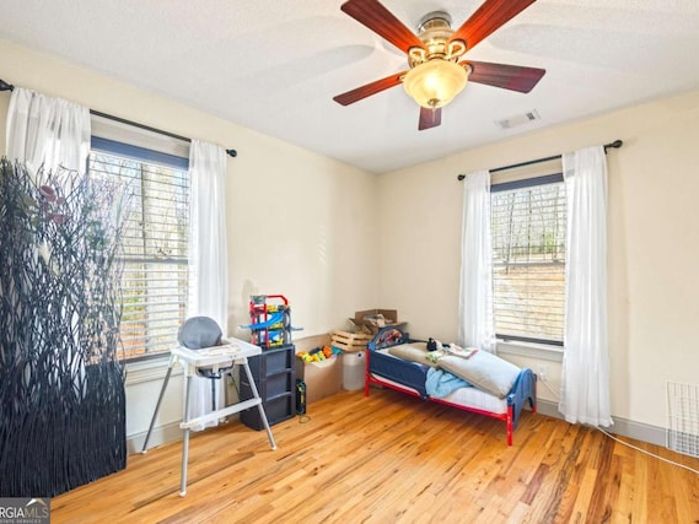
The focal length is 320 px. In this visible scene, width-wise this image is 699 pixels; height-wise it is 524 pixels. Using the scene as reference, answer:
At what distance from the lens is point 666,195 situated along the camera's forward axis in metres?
2.26

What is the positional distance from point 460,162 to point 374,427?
271 centimetres

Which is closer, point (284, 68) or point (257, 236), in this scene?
point (284, 68)

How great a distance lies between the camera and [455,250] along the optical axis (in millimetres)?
3432

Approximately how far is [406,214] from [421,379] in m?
1.95

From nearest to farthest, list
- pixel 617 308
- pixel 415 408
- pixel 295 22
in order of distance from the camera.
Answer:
pixel 295 22
pixel 617 308
pixel 415 408

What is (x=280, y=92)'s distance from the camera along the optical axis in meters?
2.35

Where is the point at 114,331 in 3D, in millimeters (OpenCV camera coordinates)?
(-1449, 435, 2089)

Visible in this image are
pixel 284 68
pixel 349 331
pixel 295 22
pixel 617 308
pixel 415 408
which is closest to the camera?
pixel 295 22

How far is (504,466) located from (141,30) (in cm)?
335

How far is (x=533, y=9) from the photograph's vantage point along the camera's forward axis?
150cm

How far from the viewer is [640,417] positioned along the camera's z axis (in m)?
2.32

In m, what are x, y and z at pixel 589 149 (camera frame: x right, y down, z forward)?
(1.94, -0.91, 2.53)

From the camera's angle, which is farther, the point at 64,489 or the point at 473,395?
the point at 473,395

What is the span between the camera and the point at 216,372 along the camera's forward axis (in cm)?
220

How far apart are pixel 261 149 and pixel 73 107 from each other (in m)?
1.32

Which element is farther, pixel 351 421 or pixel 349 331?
pixel 349 331

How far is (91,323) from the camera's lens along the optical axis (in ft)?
6.56

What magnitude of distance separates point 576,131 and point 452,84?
1.86 meters

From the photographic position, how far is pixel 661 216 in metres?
2.27

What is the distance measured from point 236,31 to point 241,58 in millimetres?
228

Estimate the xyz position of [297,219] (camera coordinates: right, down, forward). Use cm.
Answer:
(-52, -44, 336)

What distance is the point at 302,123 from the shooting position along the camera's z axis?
282 centimetres
